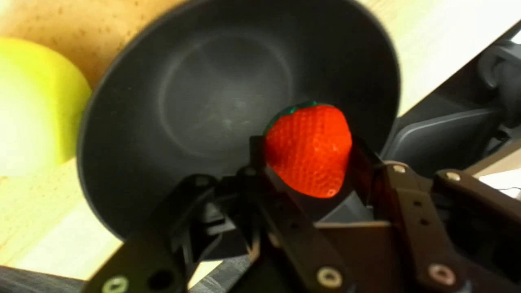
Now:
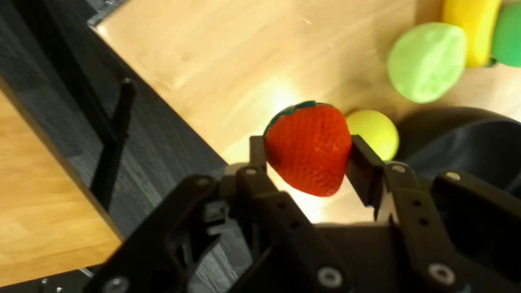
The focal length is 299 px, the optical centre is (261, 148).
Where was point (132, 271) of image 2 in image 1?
on the gripper
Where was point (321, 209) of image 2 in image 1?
[99, 237]
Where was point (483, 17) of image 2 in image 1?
out of view
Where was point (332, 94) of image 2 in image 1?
out of view
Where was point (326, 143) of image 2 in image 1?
moved
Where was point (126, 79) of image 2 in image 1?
out of view
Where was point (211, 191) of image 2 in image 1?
on the gripper
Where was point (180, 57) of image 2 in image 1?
out of view
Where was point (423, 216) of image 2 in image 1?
on the gripper
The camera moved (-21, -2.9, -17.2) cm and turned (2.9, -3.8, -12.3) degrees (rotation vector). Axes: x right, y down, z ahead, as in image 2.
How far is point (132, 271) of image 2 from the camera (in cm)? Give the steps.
Same point in image 1: it moves with the camera, so can't triangulate
Depth ≈ 7.5 cm
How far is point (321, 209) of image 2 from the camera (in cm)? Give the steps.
Same point in image 1: (99, 237)
Lens distortion: small
Without the rotation = (99, 237) rotated by (-2.9, 3.8, 12.3) degrees = (105, 216)
Parallax in x = 105 − 321 = -216 px
Pixels from centre = 105 − 261 = -156 px
Depth = (focal length × move right − pixels from centre × move ahead) / parallax = (299 × (-21) − (-156) × (-17.2)) / (-216) = (-6279 − 2683.2) / (-216) = -8962.2 / (-216) = 41.5 cm
